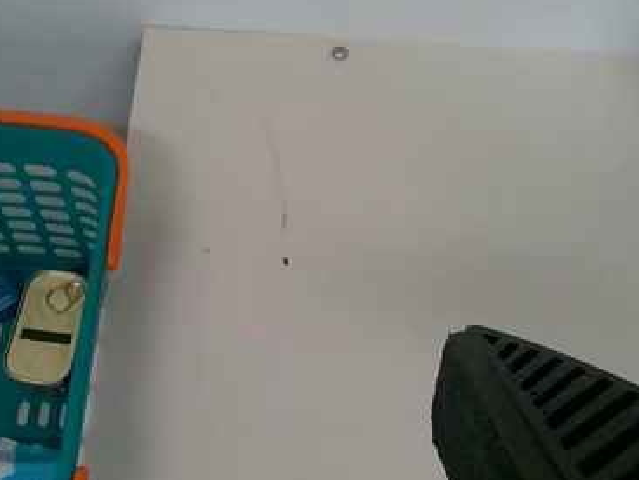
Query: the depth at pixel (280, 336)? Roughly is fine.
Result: around 47 cm
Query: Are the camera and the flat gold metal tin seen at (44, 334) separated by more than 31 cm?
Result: yes
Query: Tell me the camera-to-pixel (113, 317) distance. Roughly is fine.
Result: around 46 cm
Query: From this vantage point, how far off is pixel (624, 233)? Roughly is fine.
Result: around 55 cm
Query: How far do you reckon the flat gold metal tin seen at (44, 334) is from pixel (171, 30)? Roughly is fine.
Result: around 29 cm
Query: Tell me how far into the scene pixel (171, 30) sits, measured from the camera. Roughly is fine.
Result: around 60 cm
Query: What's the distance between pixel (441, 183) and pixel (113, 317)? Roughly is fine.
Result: around 27 cm
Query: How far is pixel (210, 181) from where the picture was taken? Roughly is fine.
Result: around 52 cm
